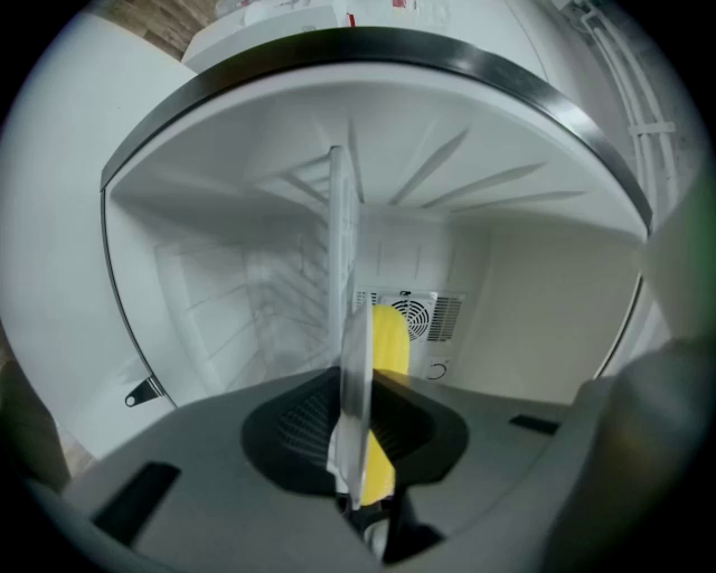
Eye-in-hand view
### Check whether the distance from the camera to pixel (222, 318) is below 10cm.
No.

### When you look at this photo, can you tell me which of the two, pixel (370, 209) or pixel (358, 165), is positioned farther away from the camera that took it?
Pixel (370, 209).

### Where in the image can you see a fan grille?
(423, 316)

